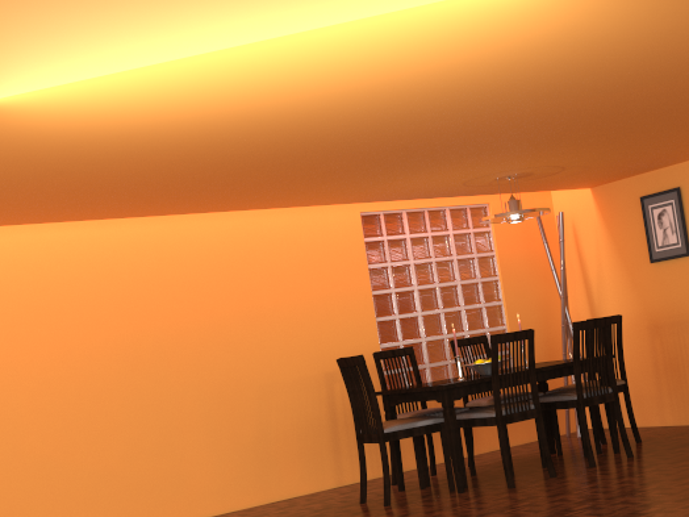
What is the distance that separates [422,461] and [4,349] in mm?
2341

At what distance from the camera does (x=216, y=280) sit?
280 inches

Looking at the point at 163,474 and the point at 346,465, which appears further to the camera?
the point at 346,465

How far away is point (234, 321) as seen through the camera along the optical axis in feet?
23.4

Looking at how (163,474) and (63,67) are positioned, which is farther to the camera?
(163,474)

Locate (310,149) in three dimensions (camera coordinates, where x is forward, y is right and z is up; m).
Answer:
(5.09, -0.14, 0.47)

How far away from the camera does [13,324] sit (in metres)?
6.48

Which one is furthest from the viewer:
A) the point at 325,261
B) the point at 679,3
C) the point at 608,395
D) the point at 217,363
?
the point at 325,261

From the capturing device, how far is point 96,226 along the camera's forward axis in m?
6.78

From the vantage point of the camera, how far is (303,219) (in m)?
7.46

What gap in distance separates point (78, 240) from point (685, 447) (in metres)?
3.61

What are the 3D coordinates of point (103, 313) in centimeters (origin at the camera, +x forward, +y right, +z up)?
(673, -134, -31)

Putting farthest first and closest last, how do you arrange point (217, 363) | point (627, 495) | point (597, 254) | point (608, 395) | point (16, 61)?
point (597, 254) → point (217, 363) → point (608, 395) → point (627, 495) → point (16, 61)

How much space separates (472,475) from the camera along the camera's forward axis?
6.75m

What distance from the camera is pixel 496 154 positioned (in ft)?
19.6

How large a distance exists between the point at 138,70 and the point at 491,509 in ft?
9.40

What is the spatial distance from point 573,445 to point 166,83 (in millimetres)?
4687

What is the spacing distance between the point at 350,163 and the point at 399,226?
7.36 ft

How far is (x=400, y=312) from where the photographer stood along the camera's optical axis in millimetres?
7745

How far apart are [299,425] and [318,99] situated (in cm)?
349

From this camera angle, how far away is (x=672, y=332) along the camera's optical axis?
299 inches

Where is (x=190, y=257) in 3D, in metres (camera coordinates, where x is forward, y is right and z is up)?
(7.04, -0.90, 0.01)

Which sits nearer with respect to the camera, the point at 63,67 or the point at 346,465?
the point at 63,67
